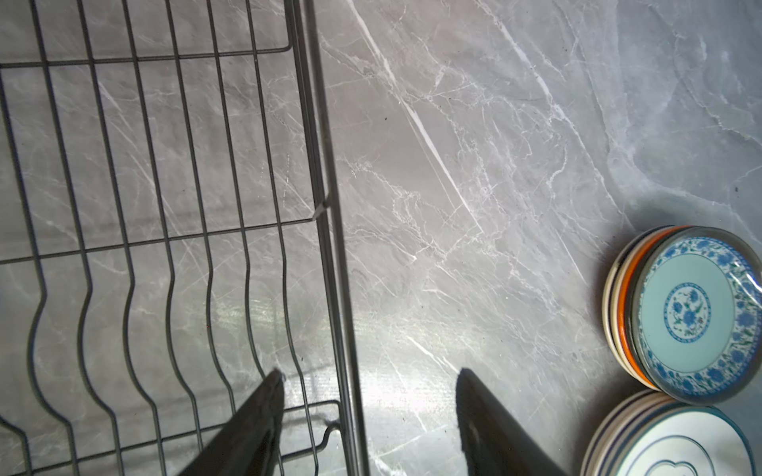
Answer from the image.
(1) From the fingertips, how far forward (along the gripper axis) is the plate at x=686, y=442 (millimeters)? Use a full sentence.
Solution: To be level with the plate at x=686, y=442, the gripper must still advance 84 millimeters.
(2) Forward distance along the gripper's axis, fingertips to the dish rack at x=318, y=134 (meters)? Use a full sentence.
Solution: In the gripper's forward direction, the gap from the tips to the dish rack at x=318, y=134 measures 0.175 meters.
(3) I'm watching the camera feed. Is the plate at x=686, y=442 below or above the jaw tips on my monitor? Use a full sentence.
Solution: The plate at x=686, y=442 appears below the jaw tips in the 2D image.
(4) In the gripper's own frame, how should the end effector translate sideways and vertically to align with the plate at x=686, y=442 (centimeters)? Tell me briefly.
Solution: Go 31.2 centimeters right and 20.1 centimeters down.
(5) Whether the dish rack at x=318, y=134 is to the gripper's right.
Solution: No.
